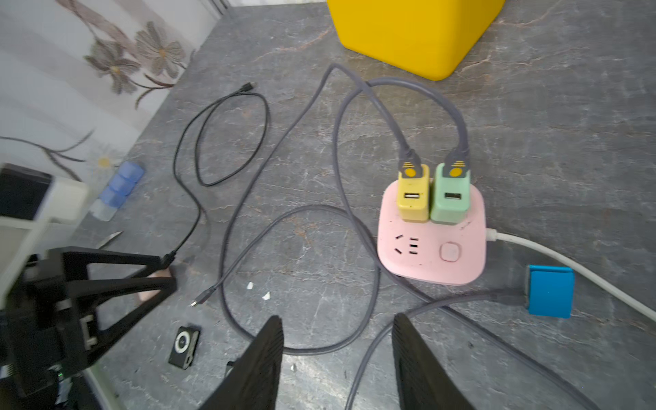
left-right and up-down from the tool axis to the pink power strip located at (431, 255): Right by 0.091 m, then down by 0.053 m.
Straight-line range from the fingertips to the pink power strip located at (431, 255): 0.152 m.
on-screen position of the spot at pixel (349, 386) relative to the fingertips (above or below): Below.
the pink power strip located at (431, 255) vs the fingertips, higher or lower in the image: Higher.
